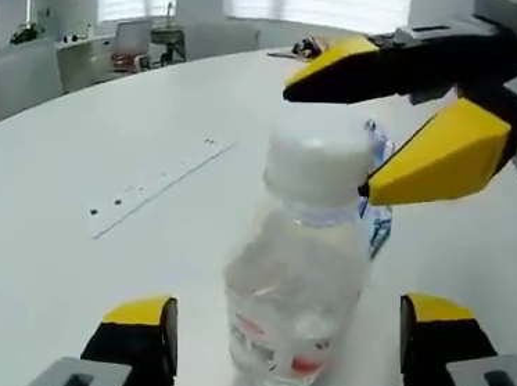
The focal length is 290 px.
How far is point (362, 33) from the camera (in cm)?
216.6
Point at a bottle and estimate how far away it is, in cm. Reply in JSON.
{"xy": [297, 274], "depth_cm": 9.0}
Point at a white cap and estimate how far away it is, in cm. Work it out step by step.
Location: (318, 166)
Opposite edges: (270, 147), (371, 161)
Apparent size = √((371 - 270)² + (161 - 147)²) = 102 px
True size ≈ 2.9 cm
Depth = focal length × true size / apparent size = 290 × 2.9 / 102 = 8.2 cm
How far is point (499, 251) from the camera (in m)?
0.297
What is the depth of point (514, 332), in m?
0.189
